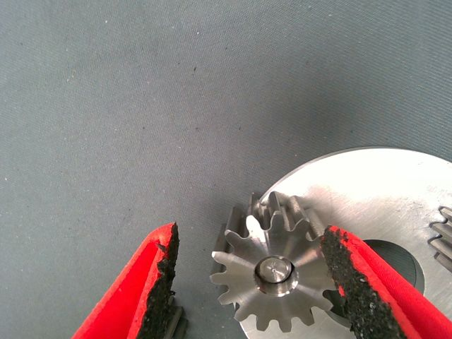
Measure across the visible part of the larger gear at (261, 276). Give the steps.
Actual span ≈ 3.5 cm
Opposite edges: (228, 287), (322, 256)
Span in pixels = √((322 - 228)² + (287 - 256)²) = 99 px
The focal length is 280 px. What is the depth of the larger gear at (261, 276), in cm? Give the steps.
Depth = focal length · actual span / span in pixels = 280 · 3.5 / 99 = 9.9 cm
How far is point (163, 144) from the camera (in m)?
0.123
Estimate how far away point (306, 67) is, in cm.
10.1
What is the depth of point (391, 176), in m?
0.112
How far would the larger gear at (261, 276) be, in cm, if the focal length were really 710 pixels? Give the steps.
Depth = focal length · actual span / span in pixels = 710 · 3.5 / 99 = 25.1 cm
